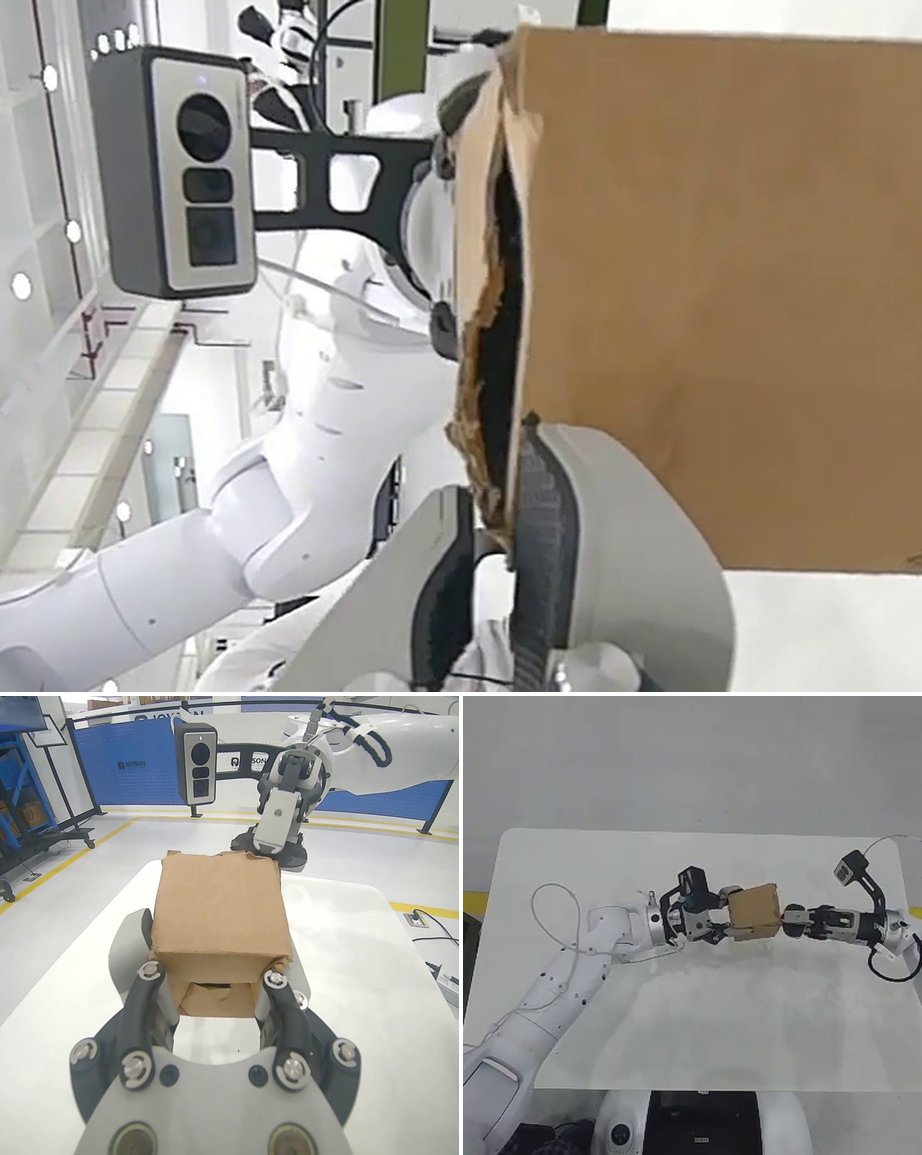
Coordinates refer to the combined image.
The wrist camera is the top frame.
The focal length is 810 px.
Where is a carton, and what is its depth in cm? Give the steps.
Pixel: (776, 305)
Edge pixels: (737, 571), (767, 36)
Span in the image = √((767 - 737)² + (571 - 36)²) = 536 px
Physical span ≈ 8.2 cm
Distance from the camera = focal length × physical span / span in the image = 810 × 8.2 / 536 = 12.4 cm
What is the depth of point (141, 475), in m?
5.134
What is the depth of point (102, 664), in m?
0.525
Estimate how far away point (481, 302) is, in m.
0.137
